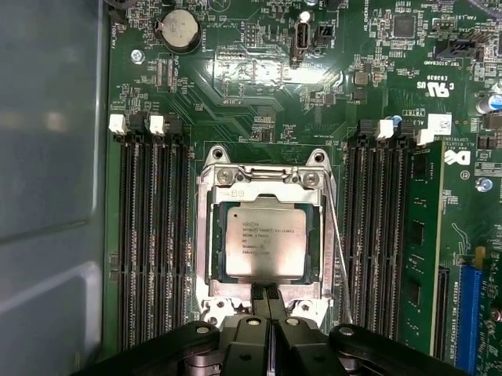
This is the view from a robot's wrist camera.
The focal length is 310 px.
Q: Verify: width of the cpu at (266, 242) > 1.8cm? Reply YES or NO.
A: YES
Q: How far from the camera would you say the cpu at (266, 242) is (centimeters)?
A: I'd estimate 16.7cm.
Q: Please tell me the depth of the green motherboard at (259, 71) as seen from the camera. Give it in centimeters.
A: Maybe 17.2cm.
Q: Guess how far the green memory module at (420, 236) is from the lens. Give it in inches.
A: Depth: 6.1in.
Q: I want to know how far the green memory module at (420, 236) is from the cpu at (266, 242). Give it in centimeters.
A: 7.8cm or so.
